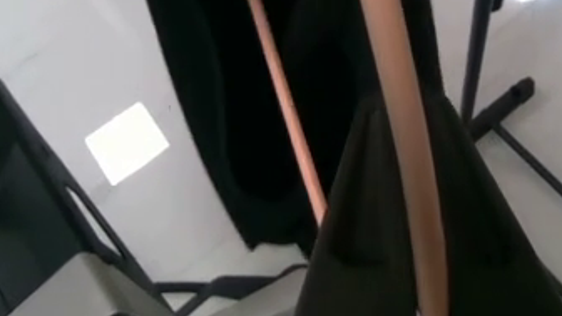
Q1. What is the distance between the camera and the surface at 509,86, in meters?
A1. 1.112

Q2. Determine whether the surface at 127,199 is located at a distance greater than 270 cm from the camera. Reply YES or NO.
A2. NO

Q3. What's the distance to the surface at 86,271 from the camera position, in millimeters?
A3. 374

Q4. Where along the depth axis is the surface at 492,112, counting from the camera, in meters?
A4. 1.083

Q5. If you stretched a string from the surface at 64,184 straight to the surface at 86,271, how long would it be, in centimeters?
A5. 7.5

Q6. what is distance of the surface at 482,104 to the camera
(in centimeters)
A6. 111.5

